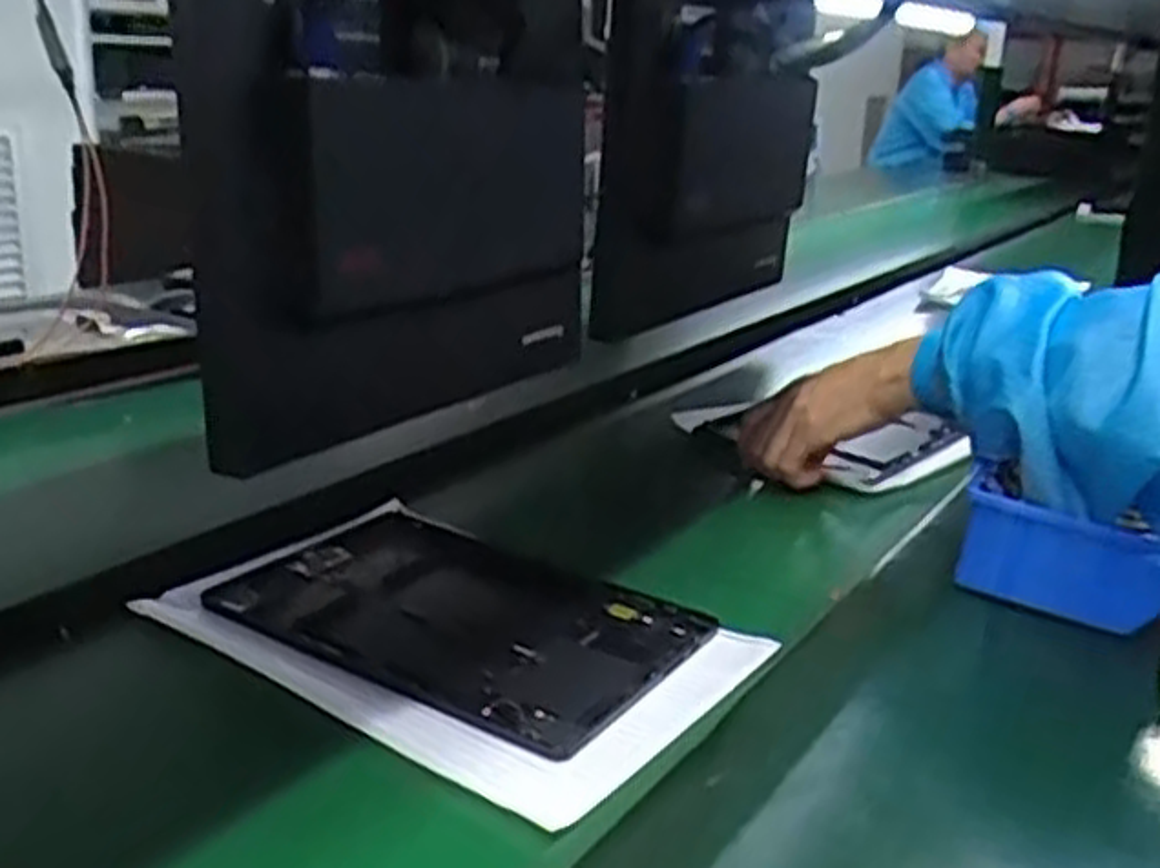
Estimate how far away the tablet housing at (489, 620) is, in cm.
61.2
